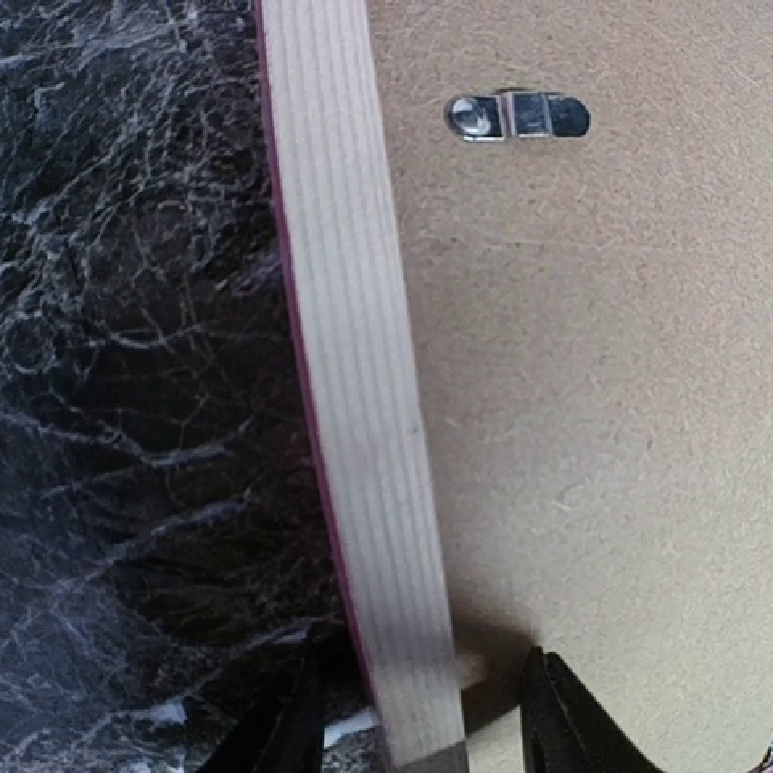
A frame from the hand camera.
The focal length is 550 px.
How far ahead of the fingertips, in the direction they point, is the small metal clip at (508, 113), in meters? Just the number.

0.029

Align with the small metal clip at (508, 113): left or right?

right

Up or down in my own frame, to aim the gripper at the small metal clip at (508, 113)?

up

